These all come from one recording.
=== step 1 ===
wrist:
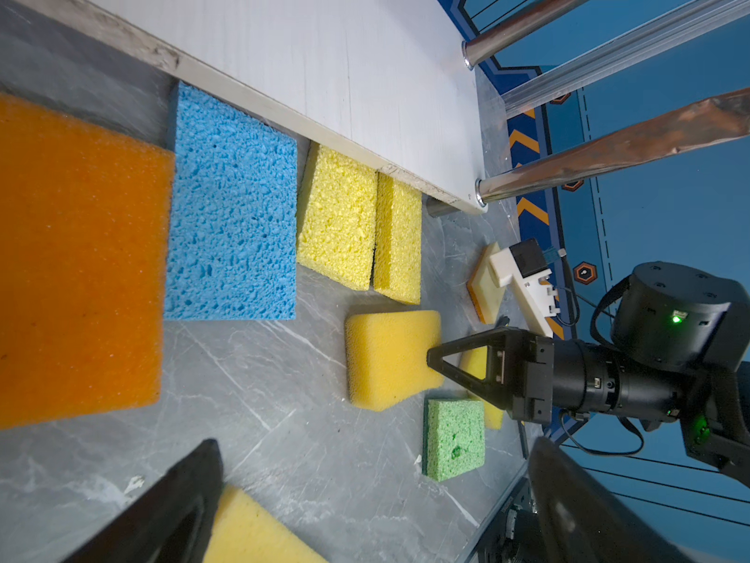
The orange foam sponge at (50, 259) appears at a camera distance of 12.2 cm.
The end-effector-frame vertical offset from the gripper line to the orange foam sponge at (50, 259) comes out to 3.9 cm up.
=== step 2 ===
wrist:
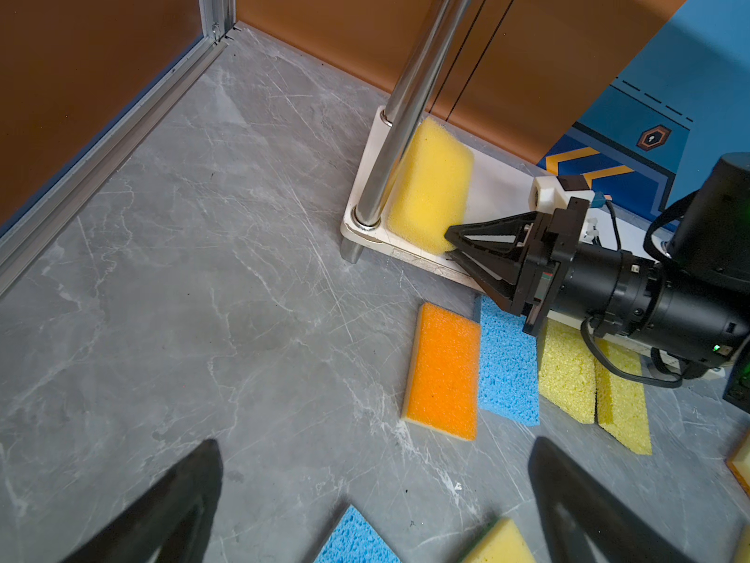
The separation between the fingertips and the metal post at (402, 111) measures 19.4 cm.
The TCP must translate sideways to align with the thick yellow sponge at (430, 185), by 5.6 cm right.
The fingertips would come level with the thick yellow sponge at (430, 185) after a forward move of 25.5 cm.
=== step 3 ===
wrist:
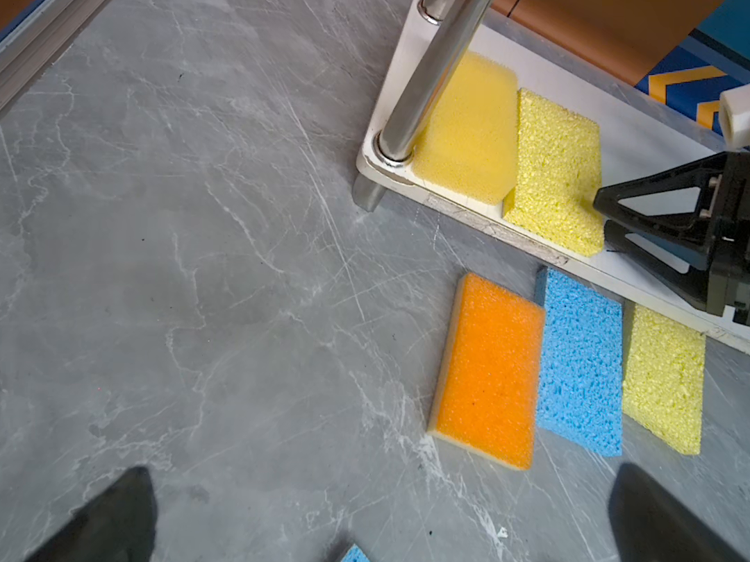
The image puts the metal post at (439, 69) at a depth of 25.6 cm.
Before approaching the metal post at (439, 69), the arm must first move 3.3 cm right and 4.5 cm up.
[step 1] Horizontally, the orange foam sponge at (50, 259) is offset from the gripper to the left.
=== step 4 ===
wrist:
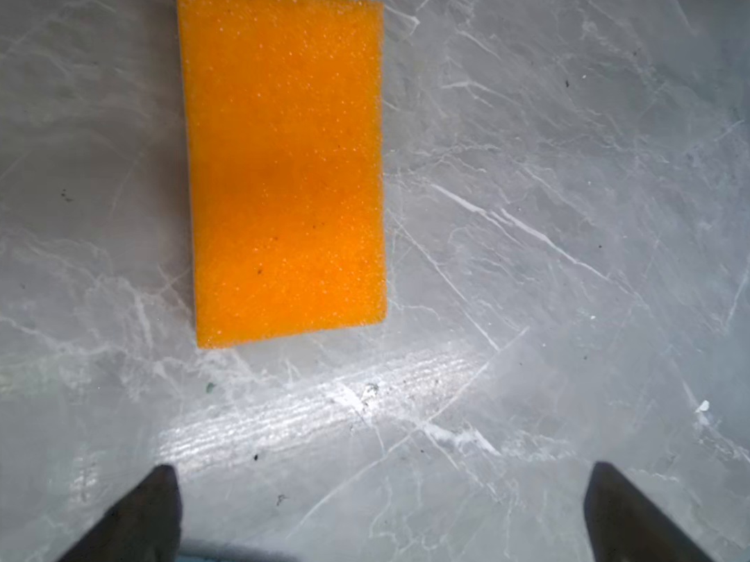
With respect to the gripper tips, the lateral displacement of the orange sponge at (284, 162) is 3.3 cm left.
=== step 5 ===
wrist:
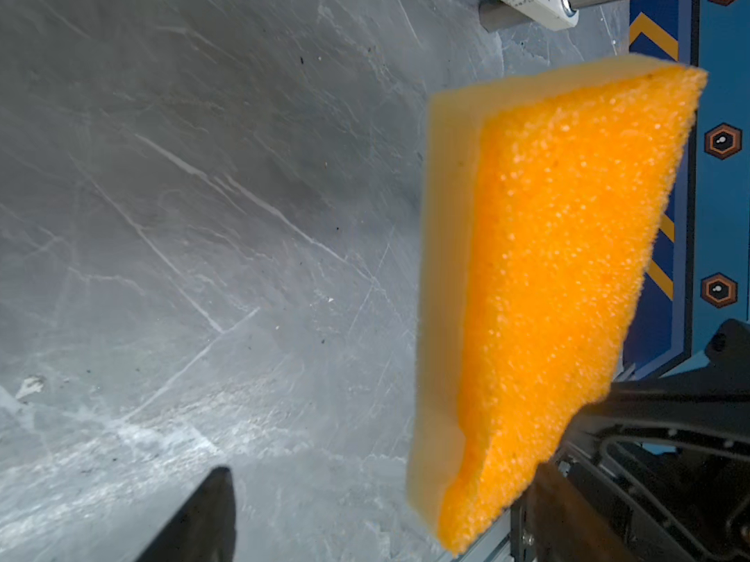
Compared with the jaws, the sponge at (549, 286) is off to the right.
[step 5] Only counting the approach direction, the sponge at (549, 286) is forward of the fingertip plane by 2.6 cm.
